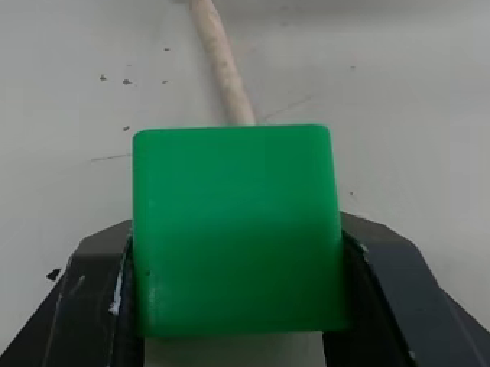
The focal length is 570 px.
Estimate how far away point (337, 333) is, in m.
0.080
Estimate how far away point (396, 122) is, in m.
0.110
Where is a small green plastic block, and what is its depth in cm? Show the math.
Location: (237, 227)
Edge pixels: (233, 126), (241, 334)
Apparent size = √((241 - 233)² + (334 - 126)²) = 208 px
Real size ≈ 3.0 cm
Depth = focal length × real size / apparent size = 570 × 3.0 / 208 = 8.2 cm
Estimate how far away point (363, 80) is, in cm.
11.3
